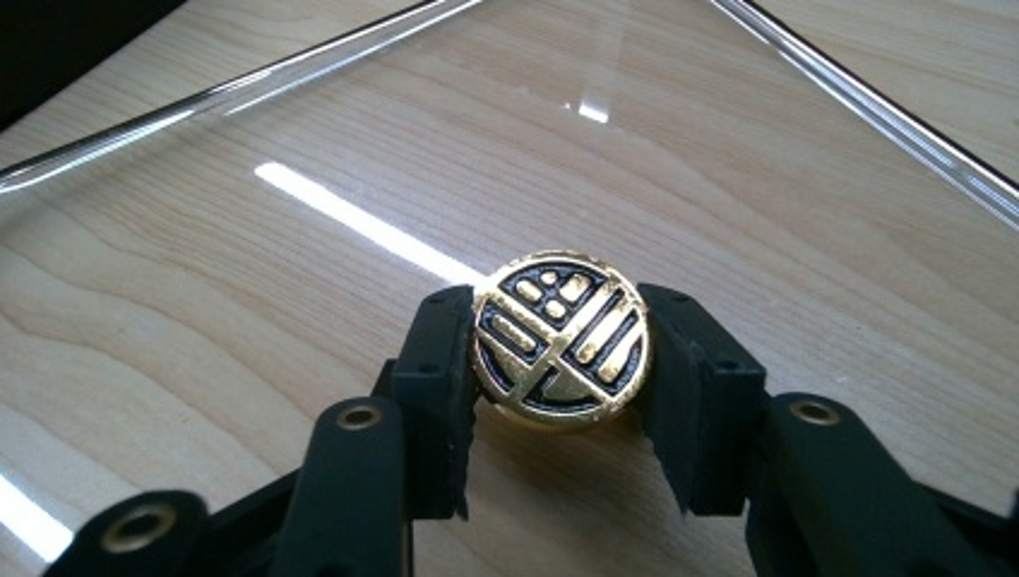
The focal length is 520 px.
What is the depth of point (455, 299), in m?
0.093
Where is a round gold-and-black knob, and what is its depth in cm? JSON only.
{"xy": [561, 349], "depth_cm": 8.6}
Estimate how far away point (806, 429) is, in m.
0.064
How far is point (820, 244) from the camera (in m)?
0.132
